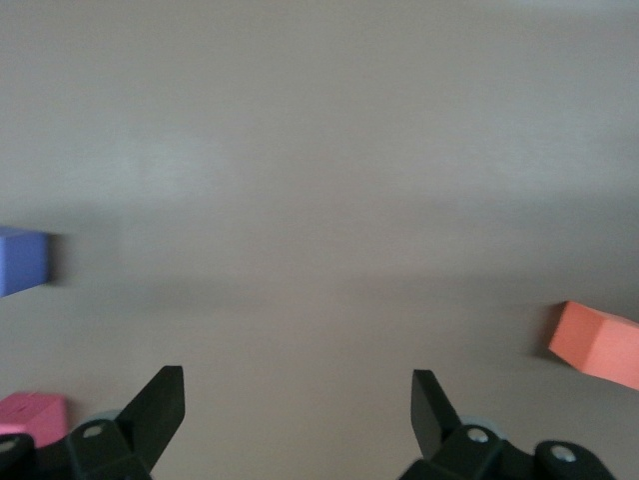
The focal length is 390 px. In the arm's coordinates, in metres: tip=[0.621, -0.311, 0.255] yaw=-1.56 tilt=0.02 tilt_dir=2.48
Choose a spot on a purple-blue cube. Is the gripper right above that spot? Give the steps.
Purple-blue cube: pixel (23, 247)
Going straight down, the gripper lands at: (317, 276)
Gap right in the image ≈ -0.301 m
Gap up in the image ≈ 0.041 m
Image right, in the arm's axes = (cos(yaw), sin(yaw)) = (cos(-1.56), sin(-1.56)) = (0.011, -1.000)
Image up, in the arm's axes = (-sin(yaw), cos(yaw)) = (1.000, 0.011)
Move = gap right × image right + gap up × image up = -0.301 × (0.011, -1.000) + 0.041 × (1.000, 0.011) = (0.038, 0.301) m
Goal = tip + move = (0.621, -0.311) + (0.038, 0.301) = (0.659, -0.010) m
Distance to move = √(0.038² + 0.301²) = 0.303 m
Lined up (within 0.02 m)? 0.303 ≥ 0.02, so no
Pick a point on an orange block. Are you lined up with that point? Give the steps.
Orange block: pixel (595, 340)
Going straight down, the gripper lands at: (317, 276)
Gap right in the image ≈ 0.266 m
Gap up in the image ≈ -0.056 m
Image right, in the arm's axes = (cos(yaw), sin(yaw)) = (cos(-1.56), sin(-1.56)) = (0.011, -1.000)
Image up, in the arm's axes = (-sin(yaw), cos(yaw)) = (1.000, 0.011)
Move = gap right × image right + gap up × image up = 0.266 × (0.011, -1.000) + (-0.056) × (1.000, 0.011) = (-0.053, -0.267) m
Goal = tip + move = (0.621, -0.311) + (-0.053, -0.267) = (0.568, -0.578) m
Distance to move = √((-0.053)² + (-0.267)²) = 0.272 m
Lined up (within 0.02 m)? 0.272 ≥ 0.02, so no
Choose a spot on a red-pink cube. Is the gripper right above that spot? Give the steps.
Red-pink cube: pixel (34, 414)
Going straight down, the gripper lands at: (317, 276)
Gap right in the image ≈ -0.308 m
Gap up in the image ≈ -0.141 m
Image right, in the arm's axes = (cos(yaw), sin(yaw)) = (cos(-1.56), sin(-1.56)) = (0.011, -1.000)
Image up, in the arm's axes = (-sin(yaw), cos(yaw)) = (1.000, 0.011)
Move = gap right × image right + gap up × image up = -0.308 × (0.011, -1.000) + (-0.141) × (1.000, 0.011) = (-0.144, 0.306) m
Goal = tip + move = (0.621, -0.311) + (-0.144, 0.306) = (0.477, -0.005) m
Distance to move = √((-0.144)² + 0.306²) = 0.338 m
Lined up (within 0.02 m)? 0.338 ≥ 0.02, so no
